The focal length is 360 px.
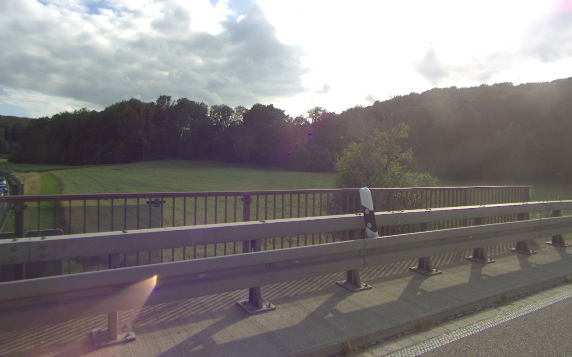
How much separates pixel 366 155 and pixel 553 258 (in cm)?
1083

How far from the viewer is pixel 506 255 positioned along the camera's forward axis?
5.73 meters

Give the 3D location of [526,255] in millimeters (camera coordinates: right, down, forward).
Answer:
(3737, 1146, 5825)

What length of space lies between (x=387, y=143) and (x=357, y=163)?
187 cm

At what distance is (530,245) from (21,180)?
50.7m

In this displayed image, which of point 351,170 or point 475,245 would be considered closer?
point 475,245

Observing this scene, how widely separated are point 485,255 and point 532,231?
6.26ft

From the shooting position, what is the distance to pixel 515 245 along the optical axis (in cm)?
643

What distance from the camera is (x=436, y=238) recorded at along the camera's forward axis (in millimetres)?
4750

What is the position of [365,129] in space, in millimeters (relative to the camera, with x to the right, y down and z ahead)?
(3748, -2248, 17169)

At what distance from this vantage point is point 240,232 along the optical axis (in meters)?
31.1

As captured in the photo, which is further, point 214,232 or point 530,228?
point 214,232

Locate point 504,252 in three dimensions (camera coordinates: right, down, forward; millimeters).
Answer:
(3489, 1134, 5964)

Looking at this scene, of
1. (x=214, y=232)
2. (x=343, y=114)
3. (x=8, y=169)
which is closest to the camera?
(x=343, y=114)

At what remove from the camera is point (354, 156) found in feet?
54.5

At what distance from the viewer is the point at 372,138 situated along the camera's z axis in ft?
57.7

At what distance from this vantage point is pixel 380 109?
16.3m

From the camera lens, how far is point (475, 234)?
526 centimetres

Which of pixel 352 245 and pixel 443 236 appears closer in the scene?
pixel 443 236

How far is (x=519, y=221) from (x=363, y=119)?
11618 mm

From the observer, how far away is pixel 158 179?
7486cm

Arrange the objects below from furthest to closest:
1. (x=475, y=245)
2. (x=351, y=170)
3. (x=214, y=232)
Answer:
(x=214, y=232), (x=351, y=170), (x=475, y=245)

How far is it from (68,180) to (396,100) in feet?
245
